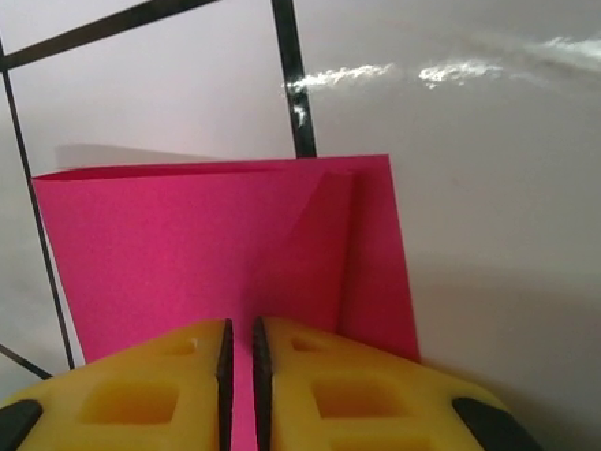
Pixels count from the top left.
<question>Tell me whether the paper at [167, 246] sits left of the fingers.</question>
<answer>Yes</answer>
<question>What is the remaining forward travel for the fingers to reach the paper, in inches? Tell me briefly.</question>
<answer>I'd say 0.7 in.</answer>
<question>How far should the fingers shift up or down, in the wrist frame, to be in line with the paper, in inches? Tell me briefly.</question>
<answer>0.3 in up.</answer>
